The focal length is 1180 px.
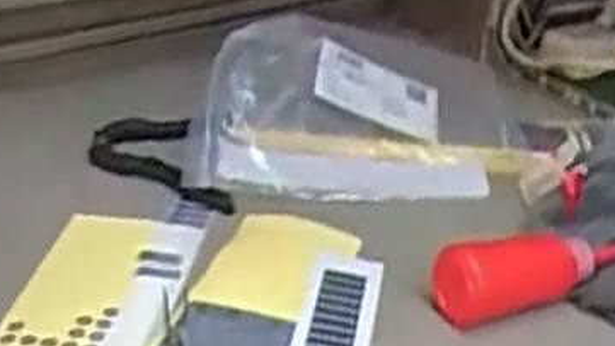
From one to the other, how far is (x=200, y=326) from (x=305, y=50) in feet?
1.19

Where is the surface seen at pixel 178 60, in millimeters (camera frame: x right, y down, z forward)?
(-127, -110, 1162)

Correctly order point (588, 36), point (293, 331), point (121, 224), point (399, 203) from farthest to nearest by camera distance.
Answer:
1. point (588, 36)
2. point (399, 203)
3. point (121, 224)
4. point (293, 331)

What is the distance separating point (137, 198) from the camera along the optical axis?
0.87 meters

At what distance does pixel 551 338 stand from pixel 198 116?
0.34 metres

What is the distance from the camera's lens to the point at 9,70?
95.9cm

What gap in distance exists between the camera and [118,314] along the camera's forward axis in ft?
2.31

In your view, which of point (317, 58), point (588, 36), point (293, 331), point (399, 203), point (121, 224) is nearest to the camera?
point (293, 331)

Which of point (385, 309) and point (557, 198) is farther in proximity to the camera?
point (557, 198)

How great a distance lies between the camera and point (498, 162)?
3.099 ft

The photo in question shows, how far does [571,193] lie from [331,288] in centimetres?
18.3

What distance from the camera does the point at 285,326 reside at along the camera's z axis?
71.8cm

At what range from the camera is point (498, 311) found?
735mm

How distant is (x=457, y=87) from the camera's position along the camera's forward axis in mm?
1028

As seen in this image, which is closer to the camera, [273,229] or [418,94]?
[273,229]

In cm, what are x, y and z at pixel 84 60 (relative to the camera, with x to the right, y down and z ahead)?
(-20.1, -10.1, 106.9)

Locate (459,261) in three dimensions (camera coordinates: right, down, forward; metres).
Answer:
(0.093, 0.055, 0.728)

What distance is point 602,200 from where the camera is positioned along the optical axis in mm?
834

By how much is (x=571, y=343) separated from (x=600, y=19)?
0.62 metres

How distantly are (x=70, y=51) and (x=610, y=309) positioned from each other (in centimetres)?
52.2

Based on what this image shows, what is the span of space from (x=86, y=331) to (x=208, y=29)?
542mm

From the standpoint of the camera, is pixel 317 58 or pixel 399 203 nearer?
pixel 399 203

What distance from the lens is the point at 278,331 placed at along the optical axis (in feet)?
2.34
